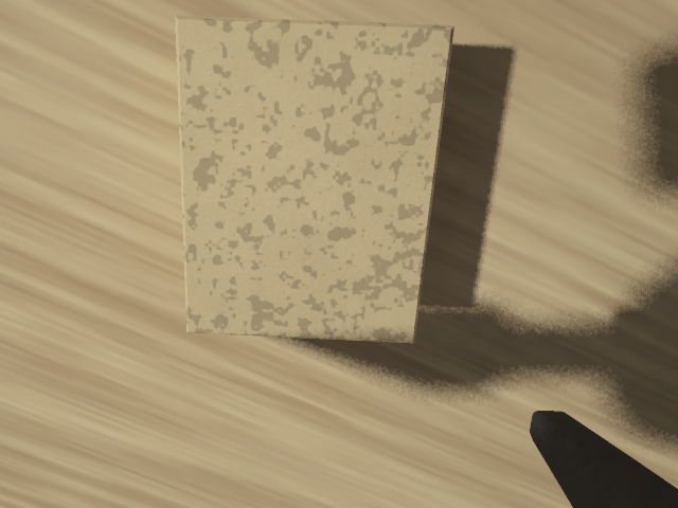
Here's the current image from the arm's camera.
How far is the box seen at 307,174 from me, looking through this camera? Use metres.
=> Approximately 0.11 metres
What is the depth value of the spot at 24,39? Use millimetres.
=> Approximately 125 millimetres
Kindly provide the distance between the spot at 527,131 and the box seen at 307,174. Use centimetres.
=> Approximately 7 centimetres
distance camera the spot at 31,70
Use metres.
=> Approximately 0.13 metres
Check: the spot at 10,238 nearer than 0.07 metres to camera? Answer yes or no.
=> No
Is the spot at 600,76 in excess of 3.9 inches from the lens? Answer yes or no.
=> Yes
